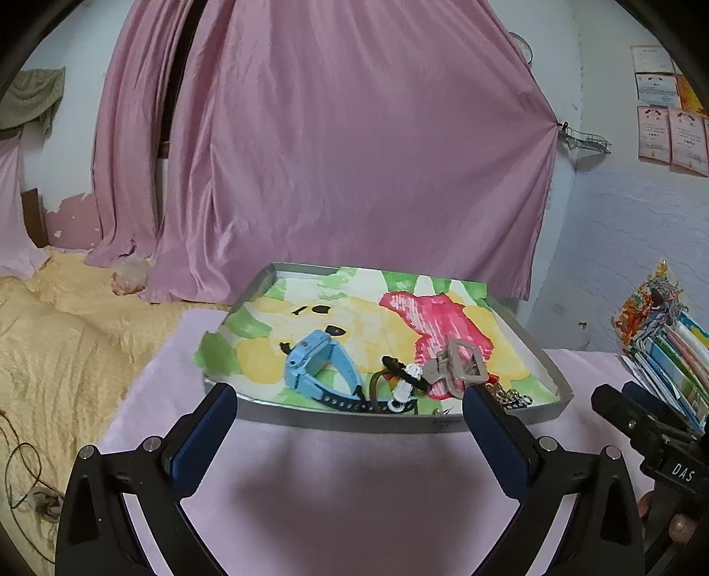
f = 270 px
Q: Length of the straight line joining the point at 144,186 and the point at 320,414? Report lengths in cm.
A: Around 136.5 cm
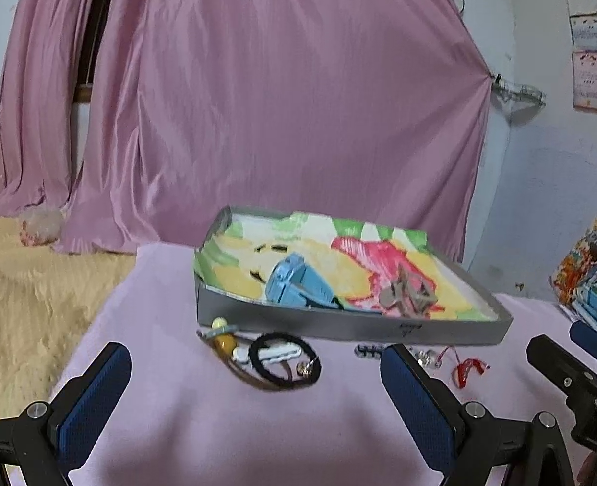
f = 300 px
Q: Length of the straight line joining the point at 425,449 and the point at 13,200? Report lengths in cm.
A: Around 171.6 cm
